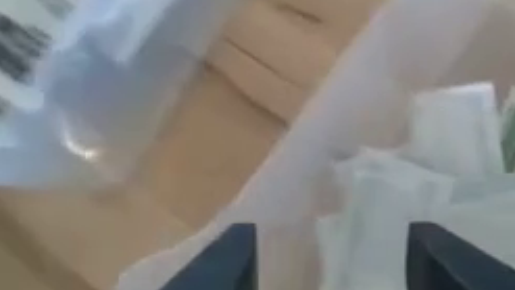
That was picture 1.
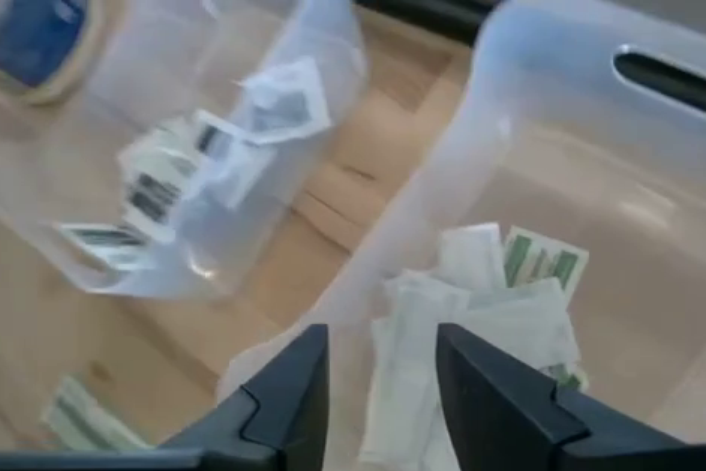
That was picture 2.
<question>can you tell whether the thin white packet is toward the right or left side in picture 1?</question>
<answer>right</answer>
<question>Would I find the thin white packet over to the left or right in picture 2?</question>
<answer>right</answer>
